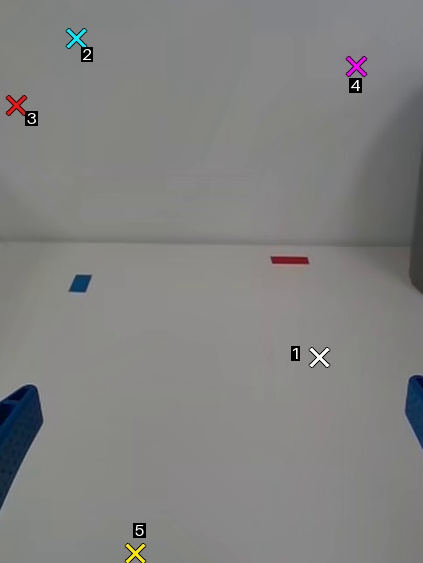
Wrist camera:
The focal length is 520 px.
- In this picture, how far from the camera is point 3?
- It's roughly 571mm from the lens.
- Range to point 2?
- That's 535mm.
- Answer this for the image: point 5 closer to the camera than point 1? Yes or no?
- yes
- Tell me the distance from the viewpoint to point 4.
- I'd say 556mm.
